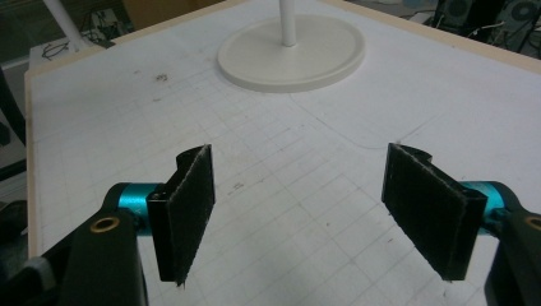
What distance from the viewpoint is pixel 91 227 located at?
6.2 centimetres

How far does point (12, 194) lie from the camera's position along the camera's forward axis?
1140mm

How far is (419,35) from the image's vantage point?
39.9cm

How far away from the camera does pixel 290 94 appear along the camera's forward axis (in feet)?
1.080

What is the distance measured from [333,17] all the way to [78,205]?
17.94 inches

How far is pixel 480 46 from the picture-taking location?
0.372 meters

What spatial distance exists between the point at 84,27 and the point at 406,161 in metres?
2.512

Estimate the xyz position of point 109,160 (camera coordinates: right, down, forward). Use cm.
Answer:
(-16.9, 0.8, 28.8)

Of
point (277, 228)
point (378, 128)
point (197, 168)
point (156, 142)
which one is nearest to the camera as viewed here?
point (197, 168)

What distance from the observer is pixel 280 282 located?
0.605 ft

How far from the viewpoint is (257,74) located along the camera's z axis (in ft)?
1.145

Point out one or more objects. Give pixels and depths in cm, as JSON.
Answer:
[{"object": "white stand", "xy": [290, 51], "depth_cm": 38.0}]

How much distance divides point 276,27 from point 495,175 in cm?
35.3

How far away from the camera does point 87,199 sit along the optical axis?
0.254 m

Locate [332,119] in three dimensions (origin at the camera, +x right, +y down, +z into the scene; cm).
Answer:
(6.5, -3.5, 29.1)

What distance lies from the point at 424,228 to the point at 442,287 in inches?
4.94

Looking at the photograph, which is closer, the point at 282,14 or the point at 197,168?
the point at 197,168

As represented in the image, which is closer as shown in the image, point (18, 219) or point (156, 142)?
point (156, 142)
